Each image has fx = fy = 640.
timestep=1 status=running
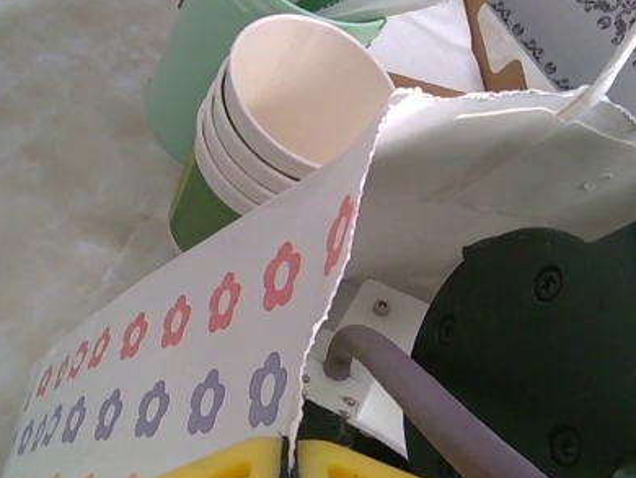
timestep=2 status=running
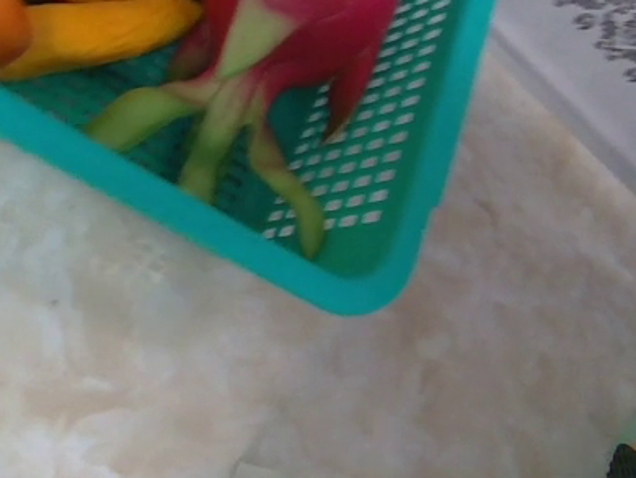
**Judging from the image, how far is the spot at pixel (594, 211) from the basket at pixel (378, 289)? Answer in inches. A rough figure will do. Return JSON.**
{"result_in": 13}

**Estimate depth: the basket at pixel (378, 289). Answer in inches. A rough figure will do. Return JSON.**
{"result_in": 10}

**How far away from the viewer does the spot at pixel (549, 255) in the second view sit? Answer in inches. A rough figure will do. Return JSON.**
{"result_in": 18}

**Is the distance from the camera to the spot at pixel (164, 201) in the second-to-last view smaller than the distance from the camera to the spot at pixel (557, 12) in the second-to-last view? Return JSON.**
{"result": true}

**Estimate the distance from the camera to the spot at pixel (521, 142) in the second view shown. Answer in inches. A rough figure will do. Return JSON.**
{"result_in": 18}

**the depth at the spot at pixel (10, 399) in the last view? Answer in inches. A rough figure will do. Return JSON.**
{"result_in": 10}

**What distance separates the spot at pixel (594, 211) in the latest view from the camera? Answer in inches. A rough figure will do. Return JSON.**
{"result_in": 20}

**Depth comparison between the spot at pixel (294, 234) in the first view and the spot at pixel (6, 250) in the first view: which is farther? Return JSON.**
{"result": "spot at pixel (6, 250) in the first view"}

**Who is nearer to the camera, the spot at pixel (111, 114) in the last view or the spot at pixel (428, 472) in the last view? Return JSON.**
{"result": "spot at pixel (111, 114) in the last view"}

